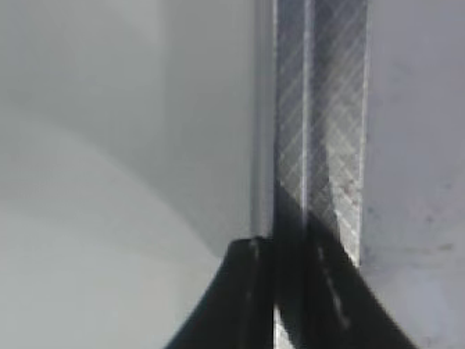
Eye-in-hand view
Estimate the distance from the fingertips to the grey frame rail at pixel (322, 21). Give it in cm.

4.8

